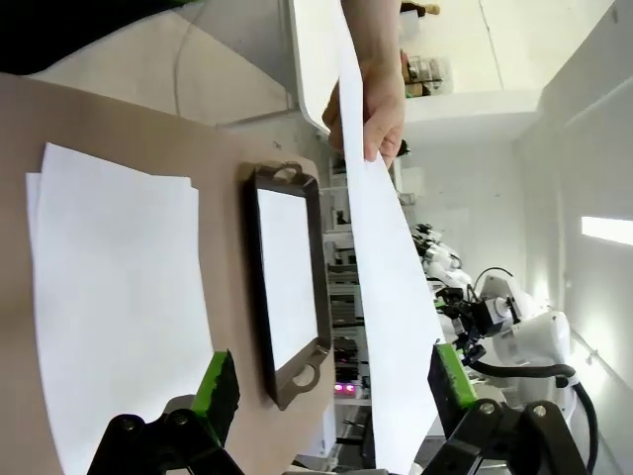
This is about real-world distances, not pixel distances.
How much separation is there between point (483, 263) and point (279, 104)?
3432mm

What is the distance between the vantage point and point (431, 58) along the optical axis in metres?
3.379

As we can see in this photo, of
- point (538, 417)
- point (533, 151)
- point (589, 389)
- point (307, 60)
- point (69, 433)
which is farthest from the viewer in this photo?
point (533, 151)

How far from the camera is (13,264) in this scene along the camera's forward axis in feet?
0.612

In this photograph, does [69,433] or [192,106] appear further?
[192,106]

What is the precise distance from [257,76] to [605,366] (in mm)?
3533

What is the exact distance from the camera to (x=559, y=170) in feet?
9.842

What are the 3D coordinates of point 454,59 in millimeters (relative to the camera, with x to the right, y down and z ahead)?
(1496, -1941, 3288)

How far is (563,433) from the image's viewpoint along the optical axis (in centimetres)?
7.1

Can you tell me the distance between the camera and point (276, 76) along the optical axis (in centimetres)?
272.9

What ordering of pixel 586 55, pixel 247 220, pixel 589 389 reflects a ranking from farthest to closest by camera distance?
1. pixel 589 389
2. pixel 586 55
3. pixel 247 220

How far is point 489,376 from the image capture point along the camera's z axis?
58.8 cm

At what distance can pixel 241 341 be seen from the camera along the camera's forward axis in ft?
1.576

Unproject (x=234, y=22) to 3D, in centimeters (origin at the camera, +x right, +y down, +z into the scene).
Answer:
(-53.1, -146.3, 204.2)

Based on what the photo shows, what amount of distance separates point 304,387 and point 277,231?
28.3 cm

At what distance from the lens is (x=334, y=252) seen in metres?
3.904

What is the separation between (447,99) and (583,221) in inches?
72.70

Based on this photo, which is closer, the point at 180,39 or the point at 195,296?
the point at 195,296

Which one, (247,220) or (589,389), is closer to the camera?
(247,220)

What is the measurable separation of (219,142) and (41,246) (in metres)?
0.292

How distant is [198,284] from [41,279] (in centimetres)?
20.2

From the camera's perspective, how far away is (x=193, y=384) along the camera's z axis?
0.369 meters

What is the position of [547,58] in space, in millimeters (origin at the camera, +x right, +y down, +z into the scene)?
(2478, -1942, 2879)
